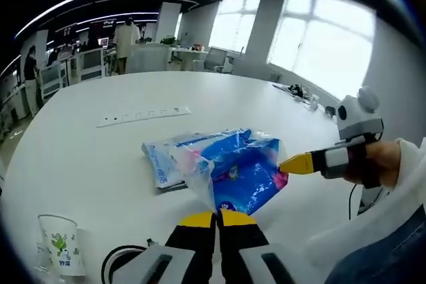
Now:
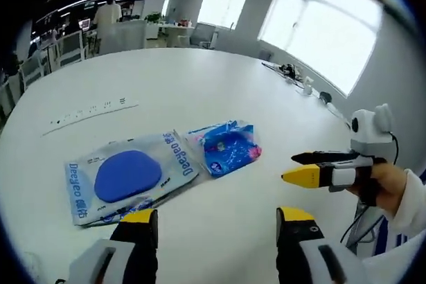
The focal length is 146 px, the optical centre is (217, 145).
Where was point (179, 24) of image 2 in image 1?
[192, 48]
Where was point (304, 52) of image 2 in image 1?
[309, 71]
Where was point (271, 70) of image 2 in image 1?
[281, 90]
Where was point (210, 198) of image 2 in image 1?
hidden
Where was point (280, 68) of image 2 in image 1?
[289, 89]
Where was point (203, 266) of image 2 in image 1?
[257, 213]
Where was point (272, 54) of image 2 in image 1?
[281, 76]
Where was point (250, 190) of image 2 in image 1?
hidden
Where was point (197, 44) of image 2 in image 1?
[211, 69]
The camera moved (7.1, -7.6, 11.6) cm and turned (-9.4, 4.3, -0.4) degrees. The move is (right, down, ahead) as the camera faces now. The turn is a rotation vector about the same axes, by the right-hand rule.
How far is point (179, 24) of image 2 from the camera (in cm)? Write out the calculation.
Same point in image 1: (192, 48)
Lens distortion: too large to triangulate
Estimated depth ≈ 240.3 cm
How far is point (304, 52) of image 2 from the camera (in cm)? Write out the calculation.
Same point in image 1: (309, 71)
Lens distortion: too large to triangulate
Estimated depth ≈ 151.8 cm
